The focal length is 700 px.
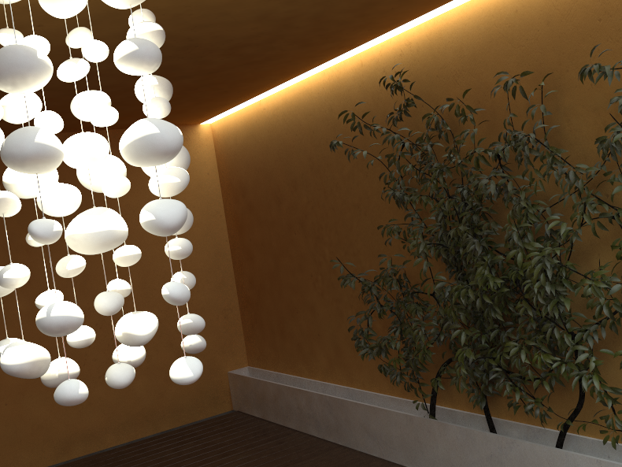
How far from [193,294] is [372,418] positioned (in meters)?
2.60

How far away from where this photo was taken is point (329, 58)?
5190 millimetres

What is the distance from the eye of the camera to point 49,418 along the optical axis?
626 centimetres

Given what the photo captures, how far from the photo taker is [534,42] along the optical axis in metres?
3.90

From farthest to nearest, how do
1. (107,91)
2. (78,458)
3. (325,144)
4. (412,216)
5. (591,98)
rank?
(78,458), (325,144), (107,91), (412,216), (591,98)

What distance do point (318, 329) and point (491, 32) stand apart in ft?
9.92

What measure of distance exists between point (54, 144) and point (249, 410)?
5723mm

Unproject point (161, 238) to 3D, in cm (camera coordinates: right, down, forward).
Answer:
(-150, 5, 695)

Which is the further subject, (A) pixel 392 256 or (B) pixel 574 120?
(A) pixel 392 256

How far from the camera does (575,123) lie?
12.4 ft

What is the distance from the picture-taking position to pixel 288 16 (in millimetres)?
3959

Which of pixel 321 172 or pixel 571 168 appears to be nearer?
pixel 571 168

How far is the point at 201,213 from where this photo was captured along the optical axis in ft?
23.6

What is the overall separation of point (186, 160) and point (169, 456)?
453 centimetres

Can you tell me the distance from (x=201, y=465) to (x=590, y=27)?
4.24 meters

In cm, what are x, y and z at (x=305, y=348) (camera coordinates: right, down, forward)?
(-5, 105, 637)

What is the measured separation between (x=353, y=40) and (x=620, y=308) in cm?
248

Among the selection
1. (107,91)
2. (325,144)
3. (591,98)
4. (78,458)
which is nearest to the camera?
(591,98)

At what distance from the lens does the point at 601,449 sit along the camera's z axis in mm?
3905

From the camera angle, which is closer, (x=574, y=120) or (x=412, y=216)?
(x=574, y=120)

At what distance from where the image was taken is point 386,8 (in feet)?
13.5

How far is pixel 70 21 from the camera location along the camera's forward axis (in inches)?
135

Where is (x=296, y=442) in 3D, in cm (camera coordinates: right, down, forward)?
(-12, 175, 585)
